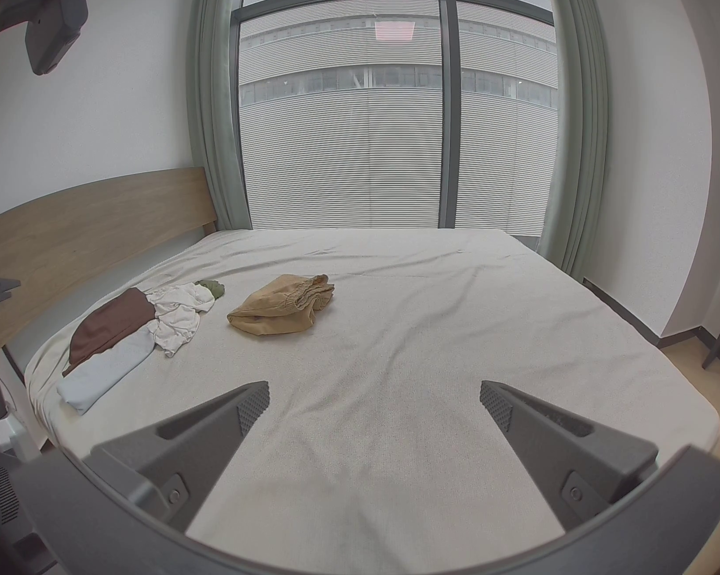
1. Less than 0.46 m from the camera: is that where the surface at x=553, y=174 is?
no
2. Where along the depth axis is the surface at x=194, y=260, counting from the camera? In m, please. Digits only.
0.973
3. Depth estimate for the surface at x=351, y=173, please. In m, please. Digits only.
1.349
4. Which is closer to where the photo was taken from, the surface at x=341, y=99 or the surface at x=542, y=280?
surface at x=542, y=280
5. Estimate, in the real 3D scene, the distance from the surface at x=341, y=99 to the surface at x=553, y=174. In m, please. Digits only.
1.410
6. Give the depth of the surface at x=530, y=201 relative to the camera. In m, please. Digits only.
1.179
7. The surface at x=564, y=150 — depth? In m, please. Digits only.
0.894
